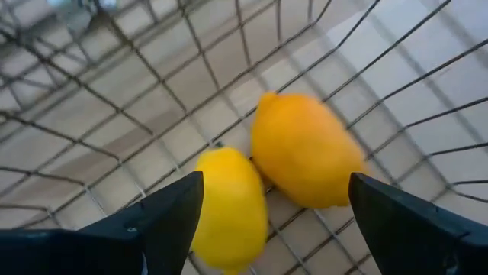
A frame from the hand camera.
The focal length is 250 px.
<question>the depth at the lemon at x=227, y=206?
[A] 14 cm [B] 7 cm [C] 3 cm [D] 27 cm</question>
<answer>[A] 14 cm</answer>
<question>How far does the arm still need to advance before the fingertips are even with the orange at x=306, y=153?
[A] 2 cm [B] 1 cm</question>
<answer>[A] 2 cm</answer>
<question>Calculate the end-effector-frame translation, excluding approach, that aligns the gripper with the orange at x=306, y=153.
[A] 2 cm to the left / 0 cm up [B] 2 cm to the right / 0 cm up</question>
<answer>[B] 2 cm to the right / 0 cm up</answer>
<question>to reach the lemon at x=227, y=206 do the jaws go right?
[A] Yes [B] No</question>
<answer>[B] No</answer>
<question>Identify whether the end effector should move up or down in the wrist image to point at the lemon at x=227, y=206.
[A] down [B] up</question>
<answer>[A] down</answer>
